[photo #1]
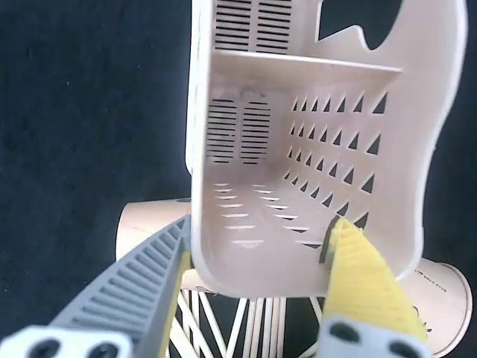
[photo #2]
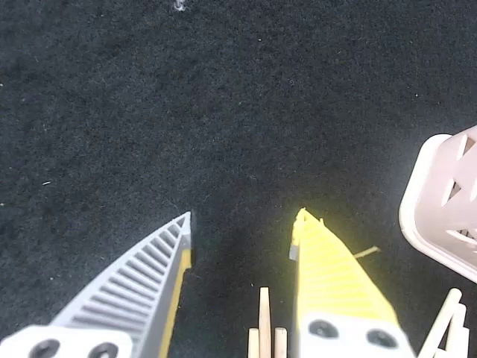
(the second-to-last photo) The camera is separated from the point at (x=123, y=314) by 3.3 inches.
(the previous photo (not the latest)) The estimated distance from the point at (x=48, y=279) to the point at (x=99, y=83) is 5.9 inches.
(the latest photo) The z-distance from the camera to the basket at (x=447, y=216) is 6.3 inches.
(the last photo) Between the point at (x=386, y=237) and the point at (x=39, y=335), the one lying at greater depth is the point at (x=386, y=237).
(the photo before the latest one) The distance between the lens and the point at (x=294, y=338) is 11.3 inches.
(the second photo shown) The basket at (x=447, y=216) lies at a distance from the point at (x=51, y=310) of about 7.3 inches.
